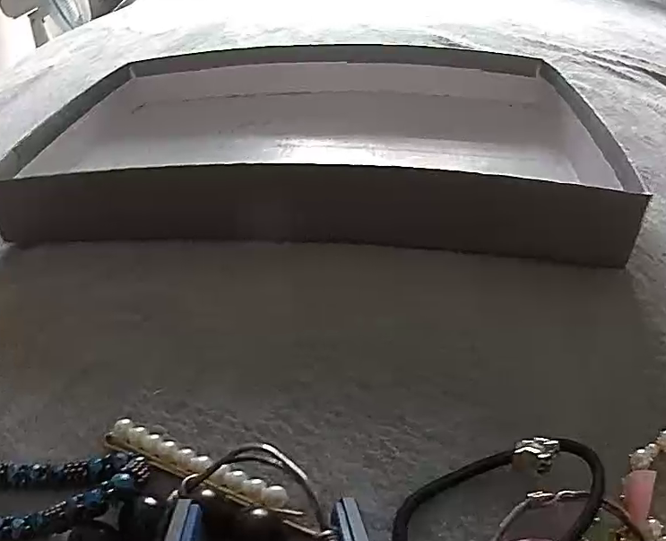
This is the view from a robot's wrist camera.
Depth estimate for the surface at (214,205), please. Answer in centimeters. 21.9 centimeters
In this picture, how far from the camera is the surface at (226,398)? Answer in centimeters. 16.0 centimeters
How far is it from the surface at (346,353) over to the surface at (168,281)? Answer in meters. 0.079 meters
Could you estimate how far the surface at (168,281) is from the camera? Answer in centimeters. 20.8 centimeters
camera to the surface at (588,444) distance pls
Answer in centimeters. 14.3 centimeters
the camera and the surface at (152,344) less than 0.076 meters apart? no
